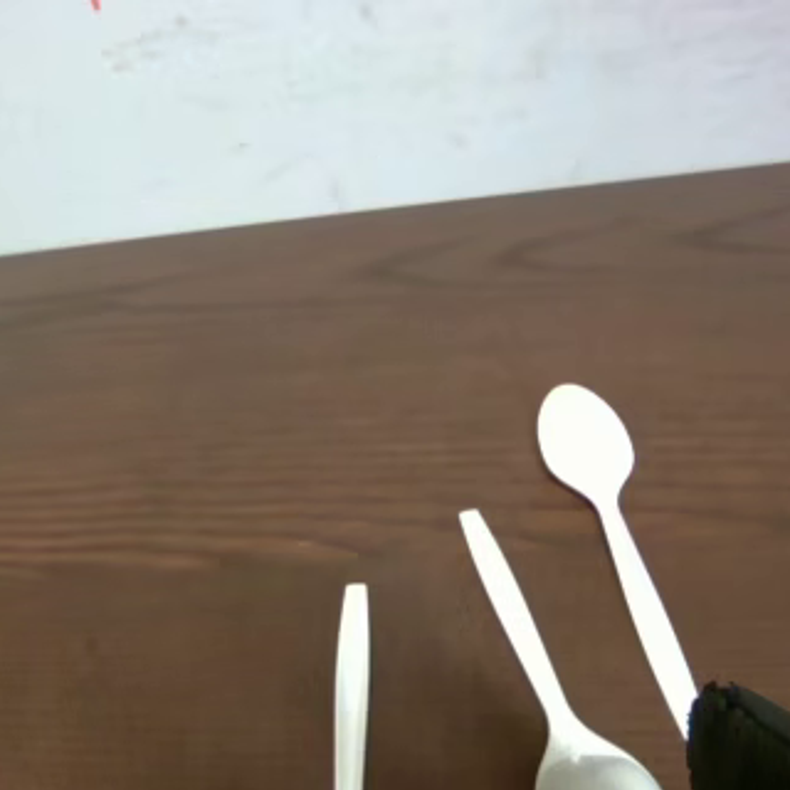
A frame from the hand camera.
- Would pushing the white spoon at column 586, row 448 toward the gripper mean moving it leftward in the camera's view?
= yes
- Suppose the planner flips the frame vertically. Which side, left or right, holds the white spoon at column 586, row 448?
= right
- With scissors working up from the picture's bottom, which of the white handle at column 657, row 638 or the white spoon at column 586, row 448 do they reach first?
= the white handle
- From the wrist camera's view, on which side of the gripper, right or left, could another object sit without sharing the white handle at column 657, row 638's side?
= left
